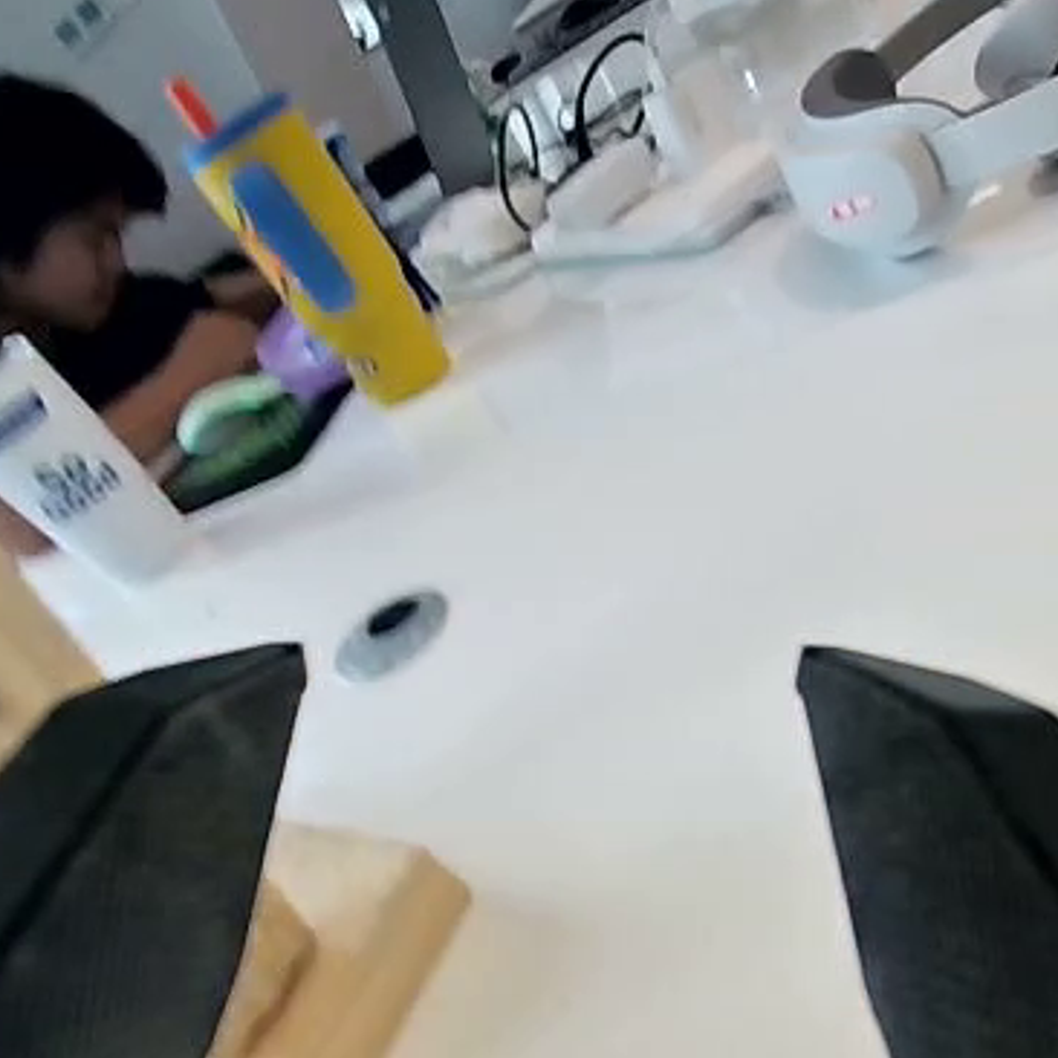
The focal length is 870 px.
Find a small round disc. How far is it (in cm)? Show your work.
Location: (391, 634)
Opposite edges: (350, 677), (436, 591)
Span in the image = √((436 - 350)² + (677 - 591)²) = 122 px
Real span ≈ 5.4 cm
Depth = focal length × real span / span in the image = 870 × 5.4 / 122 = 38.5 cm
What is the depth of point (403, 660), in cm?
36.1
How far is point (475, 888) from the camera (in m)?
0.25
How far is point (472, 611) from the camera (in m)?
0.37
